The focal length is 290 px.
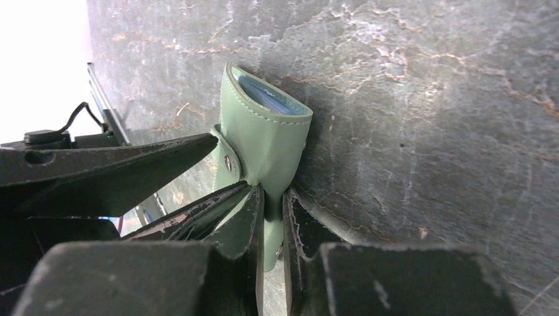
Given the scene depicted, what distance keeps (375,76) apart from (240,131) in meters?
0.067

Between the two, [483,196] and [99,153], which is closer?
[483,196]

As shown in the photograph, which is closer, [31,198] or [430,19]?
[430,19]

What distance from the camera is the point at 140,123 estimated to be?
0.391 metres

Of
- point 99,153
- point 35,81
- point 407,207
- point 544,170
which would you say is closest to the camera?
point 544,170

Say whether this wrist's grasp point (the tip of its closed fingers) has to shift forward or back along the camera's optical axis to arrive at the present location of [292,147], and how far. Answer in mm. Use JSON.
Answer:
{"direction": "back", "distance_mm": 21}

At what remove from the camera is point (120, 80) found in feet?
1.447

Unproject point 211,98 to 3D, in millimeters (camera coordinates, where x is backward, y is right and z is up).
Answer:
(-212, -50, 45)

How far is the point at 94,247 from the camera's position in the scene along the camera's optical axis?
34 mm

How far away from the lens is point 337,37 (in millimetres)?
115

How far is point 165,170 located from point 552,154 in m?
0.155

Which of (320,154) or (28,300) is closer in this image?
(28,300)

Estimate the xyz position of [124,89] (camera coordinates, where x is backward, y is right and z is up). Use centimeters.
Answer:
(-42.5, -23.0, 10.4)

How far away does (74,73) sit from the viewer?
0.677m

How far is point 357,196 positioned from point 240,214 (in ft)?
0.170

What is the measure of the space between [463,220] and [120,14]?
44.0 centimetres

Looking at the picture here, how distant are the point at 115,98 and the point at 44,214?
17.09 inches

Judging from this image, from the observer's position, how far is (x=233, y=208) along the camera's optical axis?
151mm

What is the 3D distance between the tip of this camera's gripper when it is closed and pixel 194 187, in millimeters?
143

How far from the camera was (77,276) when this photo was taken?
0.103 ft

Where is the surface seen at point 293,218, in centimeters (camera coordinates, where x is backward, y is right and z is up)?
(-9.7, 0.5, -2.0)

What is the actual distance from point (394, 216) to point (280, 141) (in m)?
0.055

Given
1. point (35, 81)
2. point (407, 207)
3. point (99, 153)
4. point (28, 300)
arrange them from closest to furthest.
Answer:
1. point (28, 300)
2. point (407, 207)
3. point (99, 153)
4. point (35, 81)

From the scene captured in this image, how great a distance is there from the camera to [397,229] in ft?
0.359

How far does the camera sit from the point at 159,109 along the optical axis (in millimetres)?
311

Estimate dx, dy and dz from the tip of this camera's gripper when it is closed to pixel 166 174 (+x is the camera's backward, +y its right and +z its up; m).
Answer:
(-0.009, -0.061, 0.008)

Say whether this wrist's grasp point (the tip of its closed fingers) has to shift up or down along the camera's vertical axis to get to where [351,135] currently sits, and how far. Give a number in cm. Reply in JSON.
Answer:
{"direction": "up", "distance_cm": 2.6}
